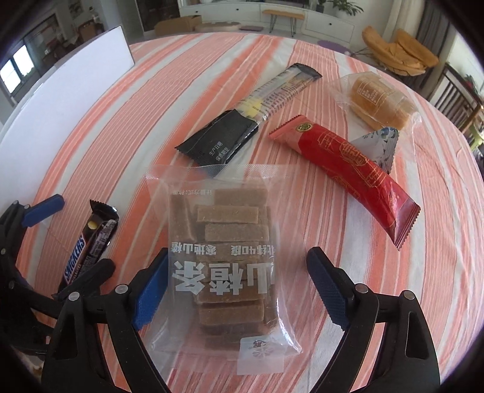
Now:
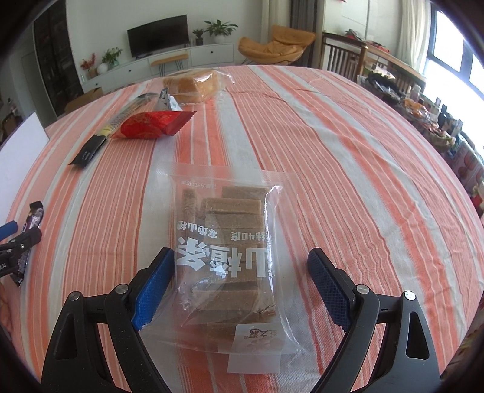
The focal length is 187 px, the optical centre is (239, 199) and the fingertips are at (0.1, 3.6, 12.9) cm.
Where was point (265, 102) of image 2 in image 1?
[436, 182]
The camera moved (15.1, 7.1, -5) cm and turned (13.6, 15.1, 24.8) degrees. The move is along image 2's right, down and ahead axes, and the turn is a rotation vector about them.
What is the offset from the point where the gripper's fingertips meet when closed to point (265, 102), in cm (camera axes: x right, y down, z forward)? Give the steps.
Match in image 1: (436, 182)
Lens distortion: too large to triangulate
Depth by eye ≈ 25.8 cm
Right of the camera ≈ 4.0 cm
Down from the camera ≈ -14.9 cm
From the fingertips = (right, down, depth) - fingertips = (4.0, -14.9, 25.8) - (0.1, 3.6, 12.9) = (3.9, -18.5, 12.9) cm
Between the fingers? no
